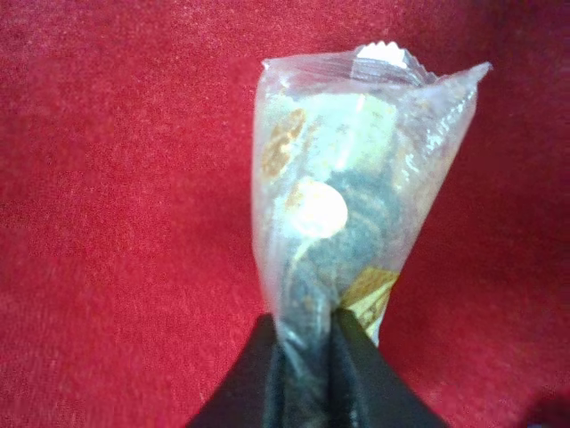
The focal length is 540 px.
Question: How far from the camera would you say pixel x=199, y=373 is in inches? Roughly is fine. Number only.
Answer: 8

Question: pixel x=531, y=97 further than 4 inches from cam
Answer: yes

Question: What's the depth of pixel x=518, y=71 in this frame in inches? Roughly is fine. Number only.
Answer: 8

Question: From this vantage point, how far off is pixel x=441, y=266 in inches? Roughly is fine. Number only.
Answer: 8

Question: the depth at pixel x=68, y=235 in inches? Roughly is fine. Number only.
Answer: 8

